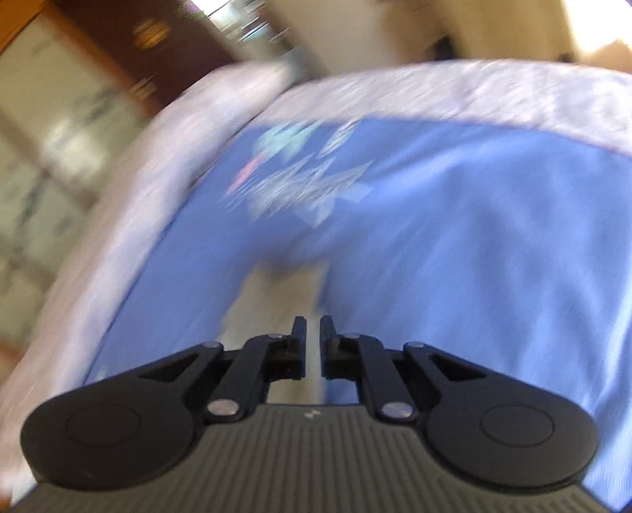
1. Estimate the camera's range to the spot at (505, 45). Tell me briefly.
Around 545 millimeters.
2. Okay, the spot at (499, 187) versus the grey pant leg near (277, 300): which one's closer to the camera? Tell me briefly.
The spot at (499, 187) sits closer.
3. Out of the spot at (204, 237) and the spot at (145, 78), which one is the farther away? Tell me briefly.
The spot at (145, 78) is further.
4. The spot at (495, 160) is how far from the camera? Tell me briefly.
Maybe 178 millimeters.
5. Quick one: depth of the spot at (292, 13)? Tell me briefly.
About 1188 millimeters.
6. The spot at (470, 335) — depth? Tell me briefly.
It's about 136 millimeters away.
